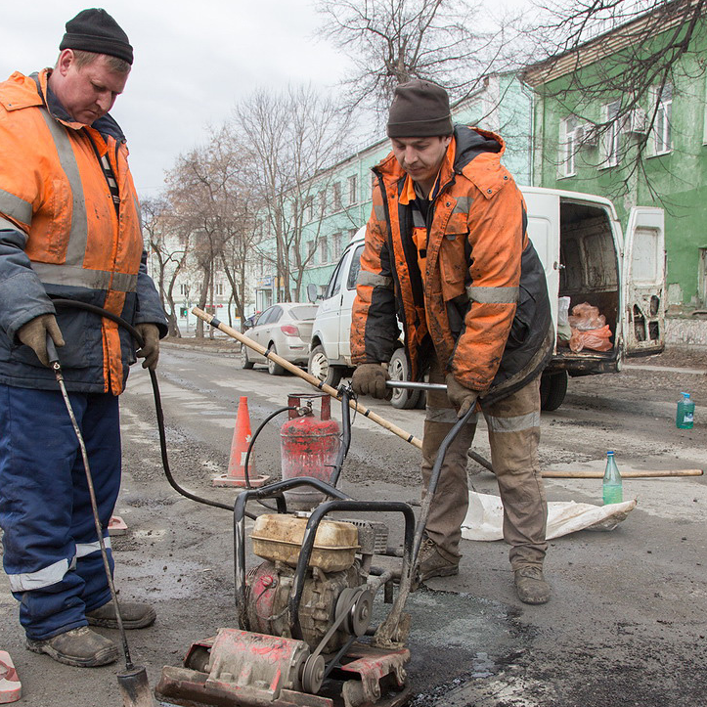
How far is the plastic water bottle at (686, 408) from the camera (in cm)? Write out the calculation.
Opposite edges: (686, 392), (684, 429)
Real span ≈ 40.6 cm
Apparent span = √((686 − 684)² + (429 − 392)²) = 37 px
Focal length ≈ 830 px
Depth = focal length × real span / apparent span = 830 × 40.6 / 37 = 910.8 cm
